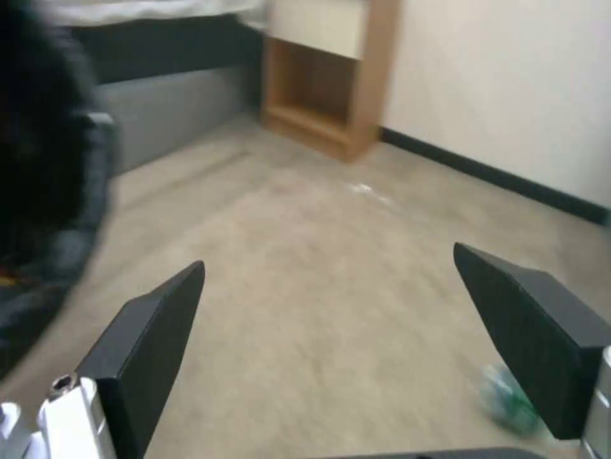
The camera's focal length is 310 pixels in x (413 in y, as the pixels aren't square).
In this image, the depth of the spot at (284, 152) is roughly 115.5 centimeters.
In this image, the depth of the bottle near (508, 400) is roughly 47.0 centimeters.
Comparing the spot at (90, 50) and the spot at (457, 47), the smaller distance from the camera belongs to the spot at (90, 50).
